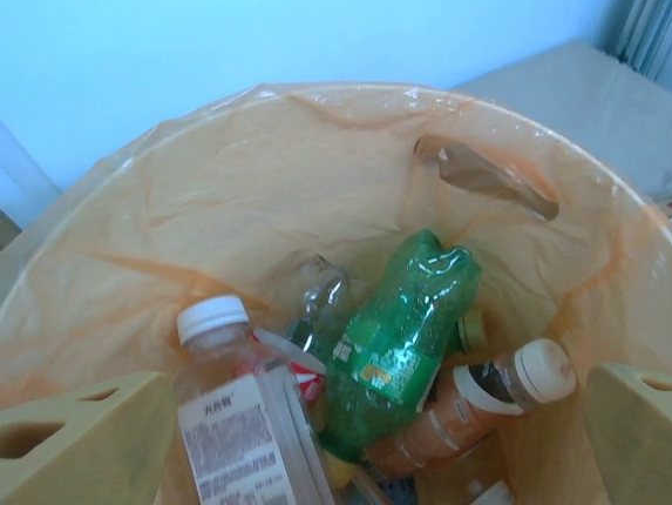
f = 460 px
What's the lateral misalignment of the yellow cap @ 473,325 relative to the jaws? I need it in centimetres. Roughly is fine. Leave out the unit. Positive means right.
7
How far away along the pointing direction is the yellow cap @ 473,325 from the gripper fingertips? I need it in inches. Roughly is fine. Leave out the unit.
7
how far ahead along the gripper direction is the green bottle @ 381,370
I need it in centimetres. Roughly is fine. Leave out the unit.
13
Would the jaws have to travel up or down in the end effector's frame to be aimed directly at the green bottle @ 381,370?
down
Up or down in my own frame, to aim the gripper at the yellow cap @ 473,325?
down
